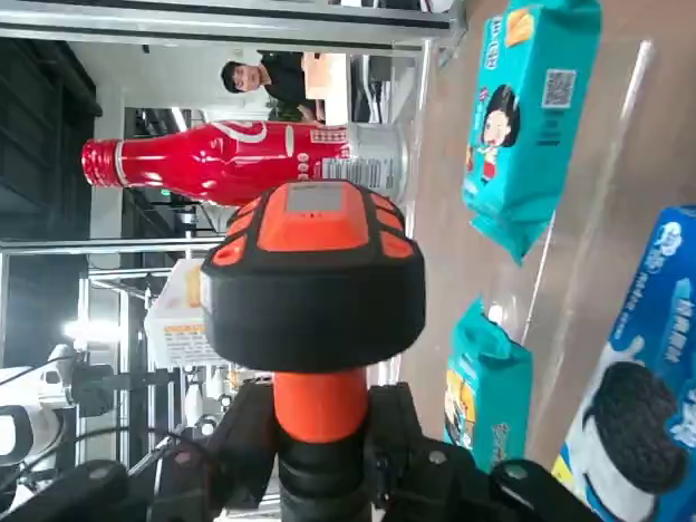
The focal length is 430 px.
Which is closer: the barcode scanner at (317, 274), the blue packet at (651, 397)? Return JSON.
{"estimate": "barcode scanner"}
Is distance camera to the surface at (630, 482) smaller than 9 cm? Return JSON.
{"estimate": false}
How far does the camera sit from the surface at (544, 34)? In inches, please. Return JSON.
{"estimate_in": 6.7}
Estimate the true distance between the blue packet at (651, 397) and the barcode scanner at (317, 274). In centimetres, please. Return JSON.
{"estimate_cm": 15.8}
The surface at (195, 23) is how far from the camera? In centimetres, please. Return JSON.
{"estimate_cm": 48.5}
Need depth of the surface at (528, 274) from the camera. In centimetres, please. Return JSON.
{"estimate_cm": 39.7}
